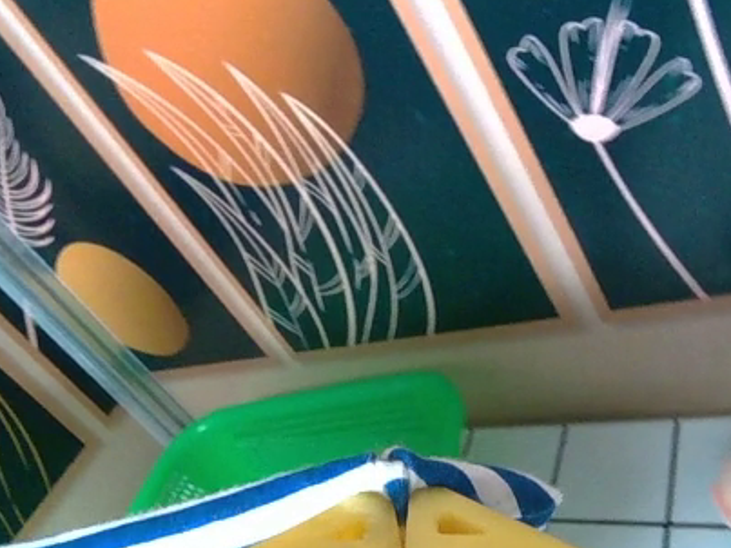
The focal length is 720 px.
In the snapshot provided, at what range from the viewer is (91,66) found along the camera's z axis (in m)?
0.604

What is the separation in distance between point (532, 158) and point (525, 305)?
14.8cm

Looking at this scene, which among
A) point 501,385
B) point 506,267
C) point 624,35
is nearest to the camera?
point 624,35

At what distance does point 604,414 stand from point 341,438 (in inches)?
10.44

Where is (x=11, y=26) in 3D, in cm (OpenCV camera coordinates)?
(-29.9, -20.9, 60.8)

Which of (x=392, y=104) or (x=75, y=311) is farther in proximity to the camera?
(x=75, y=311)

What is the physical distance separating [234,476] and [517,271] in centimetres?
42.3

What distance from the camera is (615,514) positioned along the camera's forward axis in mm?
563

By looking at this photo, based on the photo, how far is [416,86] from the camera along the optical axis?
1.642 feet

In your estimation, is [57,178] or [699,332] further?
[57,178]

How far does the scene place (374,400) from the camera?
69.6 cm

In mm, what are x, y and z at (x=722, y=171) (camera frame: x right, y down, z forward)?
(233, -67, 458)

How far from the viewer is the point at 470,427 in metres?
0.731

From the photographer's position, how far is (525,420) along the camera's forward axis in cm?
69.5

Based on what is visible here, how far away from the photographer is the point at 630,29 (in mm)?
419

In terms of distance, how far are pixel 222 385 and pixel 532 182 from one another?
517 millimetres

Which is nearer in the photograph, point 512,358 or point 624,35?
point 624,35

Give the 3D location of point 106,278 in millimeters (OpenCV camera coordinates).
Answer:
(-294, 5, 820)

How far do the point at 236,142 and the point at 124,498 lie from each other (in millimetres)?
542

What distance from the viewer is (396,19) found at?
47.1cm

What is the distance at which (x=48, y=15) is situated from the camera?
0.583 m

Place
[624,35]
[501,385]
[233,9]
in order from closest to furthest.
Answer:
1. [624,35]
2. [233,9]
3. [501,385]

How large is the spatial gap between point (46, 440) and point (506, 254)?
1.973 ft
